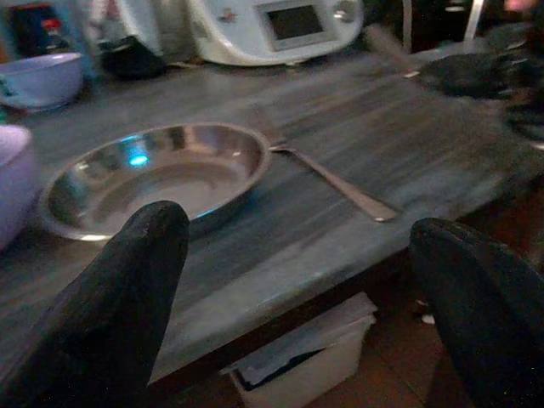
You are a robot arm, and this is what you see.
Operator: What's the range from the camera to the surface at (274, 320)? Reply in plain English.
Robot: In camera coordinates, the surface at (274, 320) has a depth of 185 mm.
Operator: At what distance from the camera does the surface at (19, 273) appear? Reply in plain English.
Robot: The camera sees the surface at (19, 273) at a depth of 216 mm.
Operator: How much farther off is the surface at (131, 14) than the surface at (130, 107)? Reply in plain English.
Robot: From the viewpoint, the surface at (131, 14) is farther than the surface at (130, 107) by approximately 123 mm.
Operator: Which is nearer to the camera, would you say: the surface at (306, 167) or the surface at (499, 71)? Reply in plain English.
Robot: Of the surface at (306, 167) and the surface at (499, 71), the one in front from the camera's view is the surface at (499, 71).
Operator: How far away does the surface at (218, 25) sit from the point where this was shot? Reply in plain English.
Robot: The depth at the surface at (218, 25) is 522 mm.
